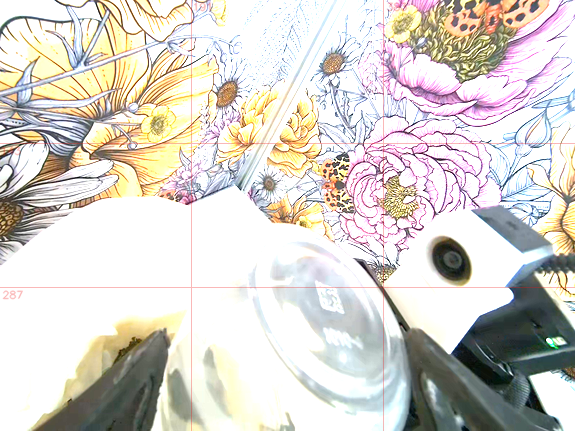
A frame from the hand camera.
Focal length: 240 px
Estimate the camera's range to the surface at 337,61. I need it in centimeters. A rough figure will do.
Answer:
approx. 56 cm
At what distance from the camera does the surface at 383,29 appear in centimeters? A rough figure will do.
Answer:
approx. 49 cm
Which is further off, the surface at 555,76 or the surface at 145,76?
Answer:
the surface at 555,76
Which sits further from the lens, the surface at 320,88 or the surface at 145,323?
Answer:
the surface at 320,88
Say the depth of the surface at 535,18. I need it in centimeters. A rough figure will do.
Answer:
approx. 39 cm
